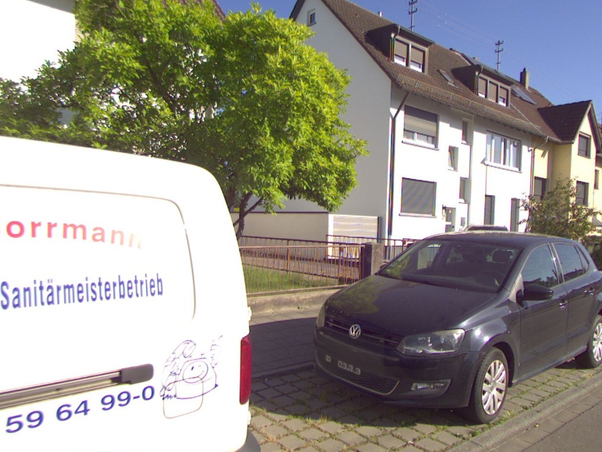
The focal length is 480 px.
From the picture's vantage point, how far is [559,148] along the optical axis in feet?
89.8

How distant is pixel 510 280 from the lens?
13.7 ft

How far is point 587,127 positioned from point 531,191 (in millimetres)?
6145

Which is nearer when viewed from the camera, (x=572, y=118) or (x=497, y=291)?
(x=497, y=291)

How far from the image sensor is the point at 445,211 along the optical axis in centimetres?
2034

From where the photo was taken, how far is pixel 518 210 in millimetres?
24924

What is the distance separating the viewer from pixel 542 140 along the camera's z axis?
26.2 meters

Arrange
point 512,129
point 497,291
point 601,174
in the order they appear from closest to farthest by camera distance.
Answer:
1. point 497,291
2. point 512,129
3. point 601,174

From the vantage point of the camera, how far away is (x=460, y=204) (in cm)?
2130

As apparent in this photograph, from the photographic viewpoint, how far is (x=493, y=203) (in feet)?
76.1

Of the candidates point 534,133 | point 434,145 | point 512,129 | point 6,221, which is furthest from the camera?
point 534,133

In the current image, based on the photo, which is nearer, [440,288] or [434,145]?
[440,288]

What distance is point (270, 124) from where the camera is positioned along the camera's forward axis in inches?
248

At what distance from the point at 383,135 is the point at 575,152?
49.1 ft

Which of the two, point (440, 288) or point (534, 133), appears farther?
point (534, 133)

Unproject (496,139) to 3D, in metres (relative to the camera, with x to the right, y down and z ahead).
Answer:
(9.44, -4.01, 23.18)

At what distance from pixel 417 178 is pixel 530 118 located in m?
10.5

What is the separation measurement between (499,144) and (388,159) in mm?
11984

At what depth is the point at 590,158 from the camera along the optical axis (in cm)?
2826

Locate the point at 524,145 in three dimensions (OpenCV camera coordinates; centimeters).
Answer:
(1164, -401, 2505)

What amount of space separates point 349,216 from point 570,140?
17.3 meters

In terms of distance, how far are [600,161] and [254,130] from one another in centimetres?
3329

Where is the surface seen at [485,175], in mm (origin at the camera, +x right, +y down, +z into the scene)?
(8637, -2262, 22388)
